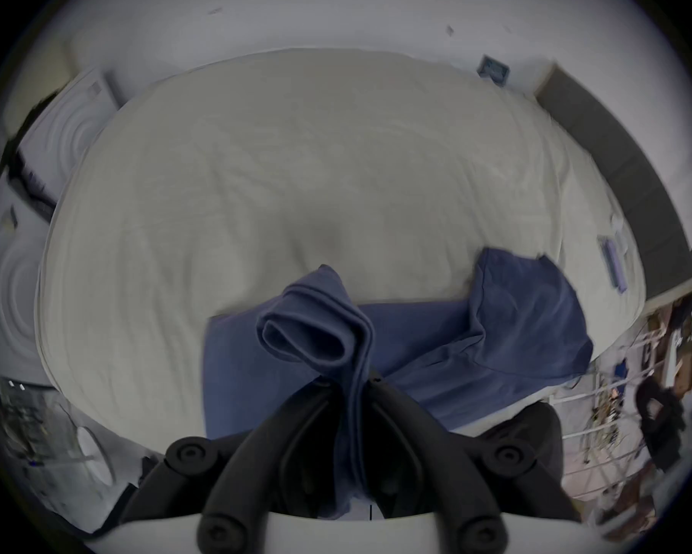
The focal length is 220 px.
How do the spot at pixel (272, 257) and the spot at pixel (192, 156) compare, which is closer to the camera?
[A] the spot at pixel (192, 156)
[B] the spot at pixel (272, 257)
[B]
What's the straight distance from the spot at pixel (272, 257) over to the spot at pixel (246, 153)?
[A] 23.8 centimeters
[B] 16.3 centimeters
[B]
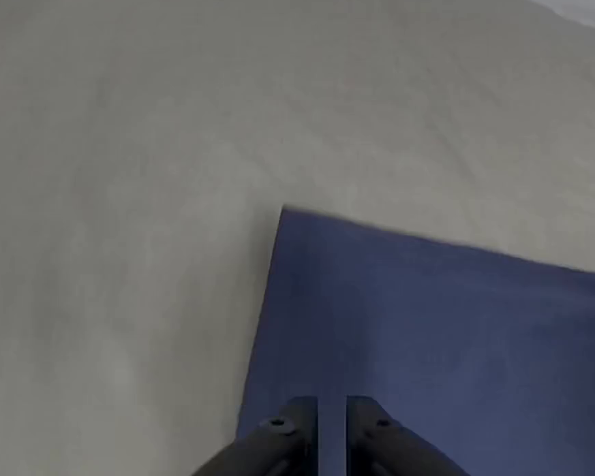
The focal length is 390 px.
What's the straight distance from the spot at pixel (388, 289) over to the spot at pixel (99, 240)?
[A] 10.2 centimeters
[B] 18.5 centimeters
[B]
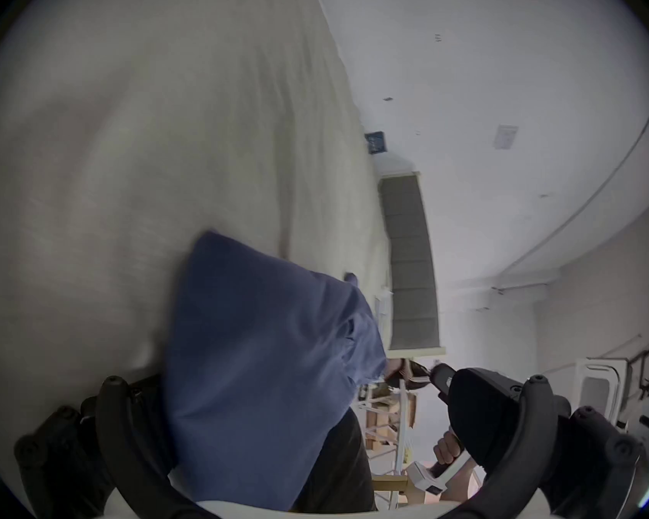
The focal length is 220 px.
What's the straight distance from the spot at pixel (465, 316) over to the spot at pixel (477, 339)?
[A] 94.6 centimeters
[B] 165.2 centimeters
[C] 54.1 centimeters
[C]
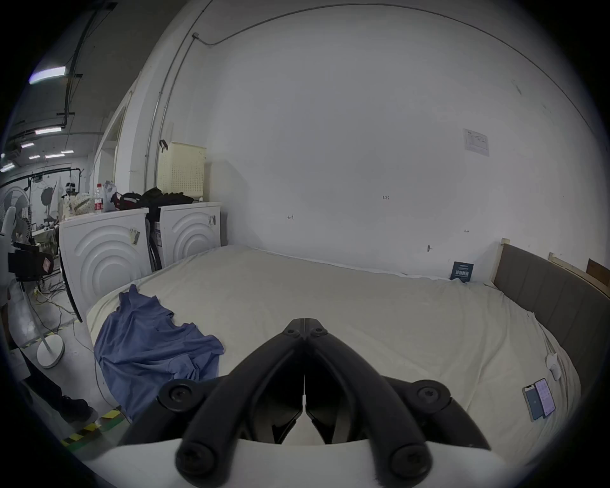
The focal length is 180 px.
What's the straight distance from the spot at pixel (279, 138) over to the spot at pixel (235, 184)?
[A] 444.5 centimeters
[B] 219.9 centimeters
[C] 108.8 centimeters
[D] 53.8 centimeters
[D]
